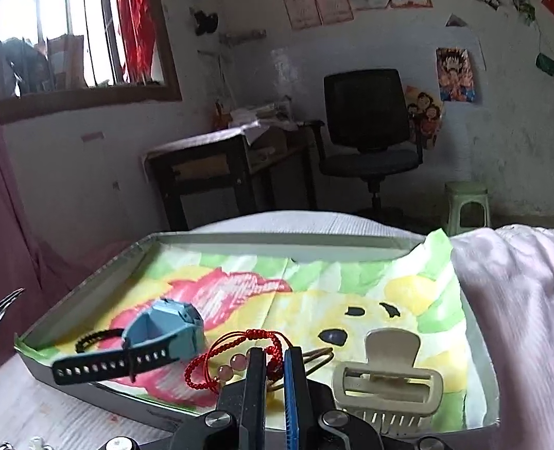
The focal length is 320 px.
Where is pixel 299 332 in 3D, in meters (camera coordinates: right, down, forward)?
(0.019, 0.085, 0.241)

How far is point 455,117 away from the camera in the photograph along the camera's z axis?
1728mm

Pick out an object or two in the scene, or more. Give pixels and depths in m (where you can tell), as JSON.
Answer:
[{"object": "desk", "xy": [216, 171], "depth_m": 1.051}, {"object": "blue watch", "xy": [163, 328]}]

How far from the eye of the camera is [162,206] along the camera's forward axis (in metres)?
1.158

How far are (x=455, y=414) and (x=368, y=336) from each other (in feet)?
0.259

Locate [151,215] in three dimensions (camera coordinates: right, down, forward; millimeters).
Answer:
(-455, -45, 1095)

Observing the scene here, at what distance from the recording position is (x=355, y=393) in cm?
14.7

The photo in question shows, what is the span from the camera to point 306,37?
1817mm

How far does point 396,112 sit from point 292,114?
2.186 ft

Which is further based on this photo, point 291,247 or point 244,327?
point 291,247

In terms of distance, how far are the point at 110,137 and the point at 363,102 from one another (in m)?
1.320

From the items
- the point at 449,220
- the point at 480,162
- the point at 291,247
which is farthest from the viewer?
the point at 480,162

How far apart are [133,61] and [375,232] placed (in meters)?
1.242

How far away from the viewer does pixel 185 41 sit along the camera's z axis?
1.412m

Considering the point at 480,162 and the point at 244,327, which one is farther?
the point at 480,162

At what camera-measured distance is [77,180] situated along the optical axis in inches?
31.41

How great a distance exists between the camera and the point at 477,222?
1486mm

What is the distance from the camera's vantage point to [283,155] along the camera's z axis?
144.1cm
